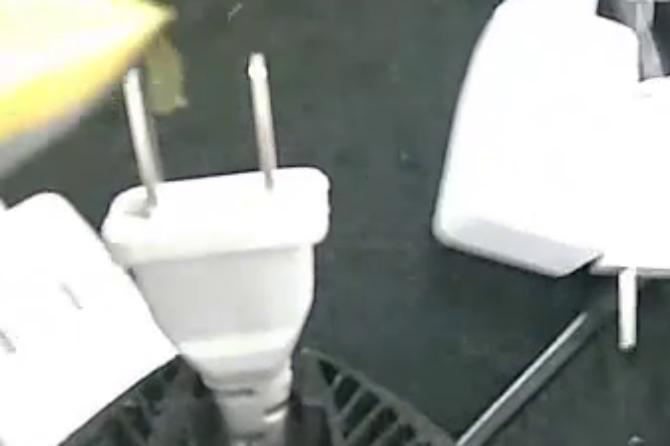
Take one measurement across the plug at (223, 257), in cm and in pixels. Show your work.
True size ~ 2.5 cm
Opposite edges: (106, 239), (313, 271)
Size in the image = sqrt((313 - 106)**2 + (271 - 239)**2) = 209 px
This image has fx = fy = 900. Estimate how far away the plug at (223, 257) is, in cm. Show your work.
Depth = focal length * true size / size in the image = 900 * 2.5 / 209 = 10.8 cm
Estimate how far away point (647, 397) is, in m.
0.177
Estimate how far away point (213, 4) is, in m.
0.177
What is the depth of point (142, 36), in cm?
7.1
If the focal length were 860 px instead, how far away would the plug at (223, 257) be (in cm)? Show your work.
Depth = focal length * true size / size in the image = 860 * 2.5 / 209 = 10.3 cm
